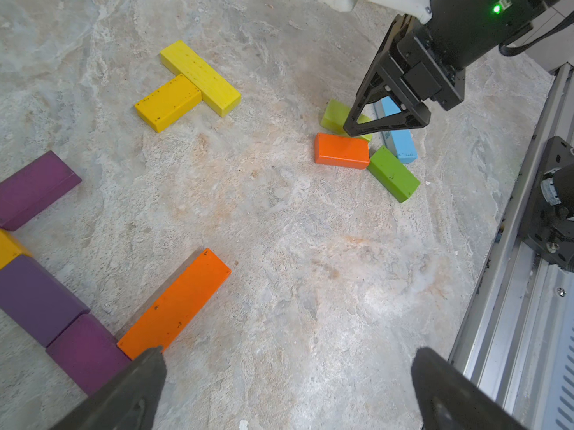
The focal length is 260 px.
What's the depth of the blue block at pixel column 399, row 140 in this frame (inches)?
Around 12.1in

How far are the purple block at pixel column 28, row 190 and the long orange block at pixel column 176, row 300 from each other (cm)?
Around 13.8cm

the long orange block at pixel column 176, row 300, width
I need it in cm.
Around 2.9cm

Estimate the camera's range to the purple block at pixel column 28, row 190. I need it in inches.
Around 7.8in

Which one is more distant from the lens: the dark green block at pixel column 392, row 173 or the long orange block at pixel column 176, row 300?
The dark green block

